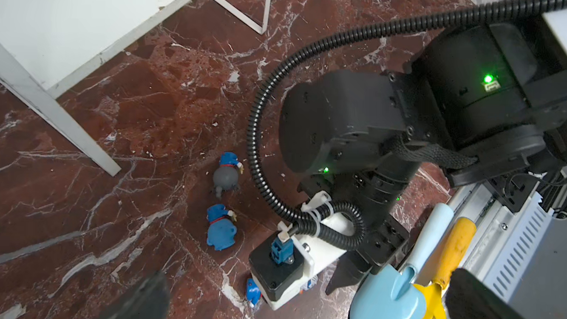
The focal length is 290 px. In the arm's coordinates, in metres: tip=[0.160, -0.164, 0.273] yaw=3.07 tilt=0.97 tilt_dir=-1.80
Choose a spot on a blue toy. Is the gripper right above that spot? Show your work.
Blue toy: pixel (220, 216)
Going straight down, the gripper lands at: (265, 286)
Offset right in the image ~ -0.042 m
Offset up in the image ~ 0.066 m
Image right, in the arm's axes = (cos(yaw), sin(yaw)) = (cos(3.07), sin(3.07)) = (-0.997, 0.072)
Image up, in the arm's axes = (-sin(yaw), cos(yaw)) = (-0.072, -0.997)
Move = offset right * image right + offset up * image up = -0.042 * (-0.997, 0.072) + 0.066 * (-0.072, -0.997) = (0.037, -0.069) m
Target = tip + move = (0.160, -0.164) + (0.037, -0.069) = (0.197, -0.233) m
Distance to move = sqrt(0.037**2 + (-0.069)**2) = 0.078 m
Lined up (within 0.02 m)? 0.078 >= 0.02, so no
